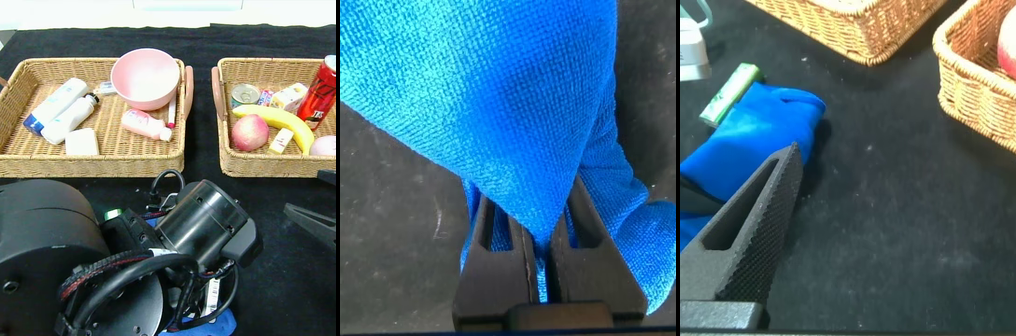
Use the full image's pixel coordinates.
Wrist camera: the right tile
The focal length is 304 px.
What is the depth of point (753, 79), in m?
0.344
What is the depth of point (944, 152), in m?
0.263
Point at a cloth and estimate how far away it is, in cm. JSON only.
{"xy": [732, 140], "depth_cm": 24.7}
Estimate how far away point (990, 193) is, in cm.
23.7
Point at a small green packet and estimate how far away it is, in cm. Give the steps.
Location: (730, 91)
Edge pixels: (703, 120), (756, 66)
Apparent size = √((756 − 703)² + (120 − 66)²) = 76 px
Actual size ≈ 8.4 cm
Distance = focal length × actual size / apparent size = 304 × 8.4 / 76 = 33.6 cm
